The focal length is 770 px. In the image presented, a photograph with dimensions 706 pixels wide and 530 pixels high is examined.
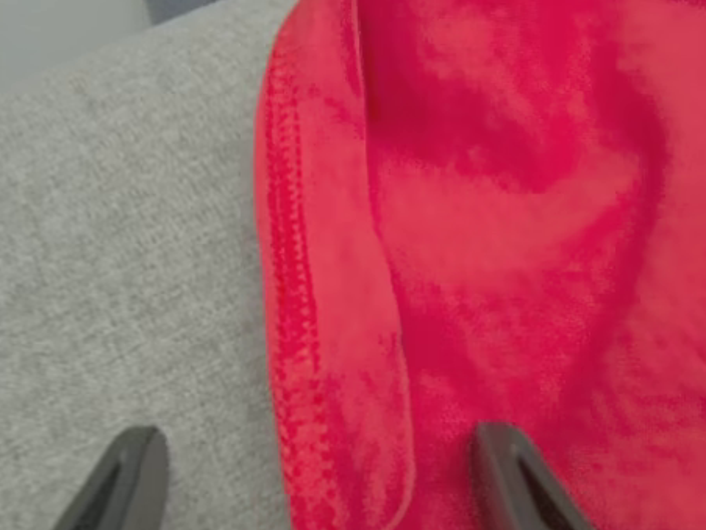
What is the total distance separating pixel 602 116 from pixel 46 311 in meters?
0.098

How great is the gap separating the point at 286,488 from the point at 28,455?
0.040m

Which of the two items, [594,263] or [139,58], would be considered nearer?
[594,263]

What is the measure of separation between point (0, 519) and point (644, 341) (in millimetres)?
94

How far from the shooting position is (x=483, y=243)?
4.78 inches

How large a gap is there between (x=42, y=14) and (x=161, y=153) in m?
0.361

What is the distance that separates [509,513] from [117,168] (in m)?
0.101

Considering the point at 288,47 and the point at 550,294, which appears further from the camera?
the point at 288,47

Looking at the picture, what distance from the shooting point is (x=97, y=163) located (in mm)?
150

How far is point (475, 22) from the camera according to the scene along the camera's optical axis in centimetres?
13.5

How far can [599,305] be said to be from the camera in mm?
113

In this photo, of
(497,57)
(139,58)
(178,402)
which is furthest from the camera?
(139,58)

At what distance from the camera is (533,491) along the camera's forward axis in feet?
0.294

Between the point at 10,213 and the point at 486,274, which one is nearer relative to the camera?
the point at 486,274

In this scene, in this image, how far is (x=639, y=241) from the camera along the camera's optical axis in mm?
118

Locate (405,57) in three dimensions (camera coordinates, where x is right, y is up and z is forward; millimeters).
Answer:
(9, 35, 136)

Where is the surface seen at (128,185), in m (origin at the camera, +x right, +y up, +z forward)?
(-0.041, 0.015, 0.145)

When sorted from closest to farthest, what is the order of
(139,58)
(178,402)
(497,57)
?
1. (178,402)
2. (497,57)
3. (139,58)

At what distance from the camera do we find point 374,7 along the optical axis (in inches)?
5.49

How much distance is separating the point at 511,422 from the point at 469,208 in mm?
40

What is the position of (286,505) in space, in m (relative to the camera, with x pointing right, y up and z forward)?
(-0.009, -0.033, 0.101)

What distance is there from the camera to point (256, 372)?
4.49 inches

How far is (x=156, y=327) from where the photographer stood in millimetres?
121
